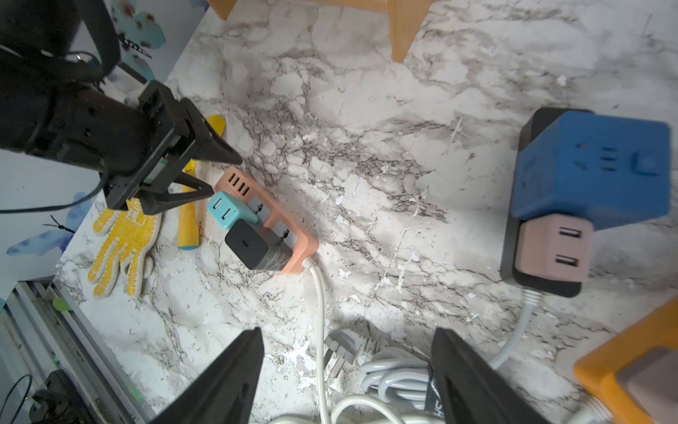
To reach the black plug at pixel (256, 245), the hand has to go left.
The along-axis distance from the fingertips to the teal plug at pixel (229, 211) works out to 15 centimetres.
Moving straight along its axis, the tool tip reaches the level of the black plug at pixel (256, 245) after 12 centimetres.
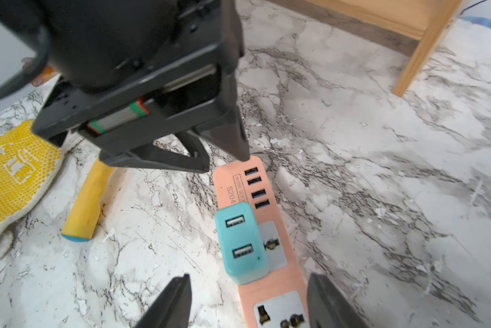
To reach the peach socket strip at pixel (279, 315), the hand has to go right.
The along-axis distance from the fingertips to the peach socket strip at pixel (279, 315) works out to 4 centimetres.
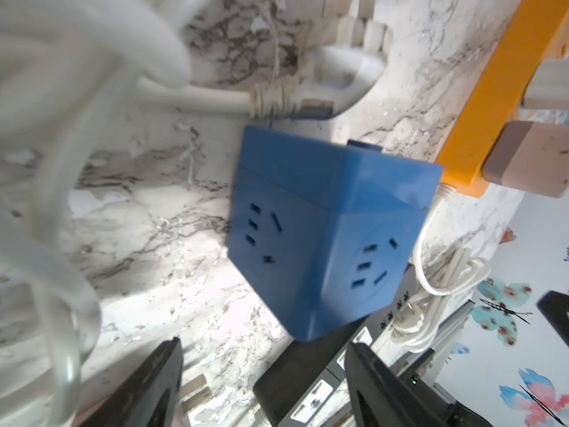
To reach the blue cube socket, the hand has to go right.
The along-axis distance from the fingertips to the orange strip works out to 14 centimetres.
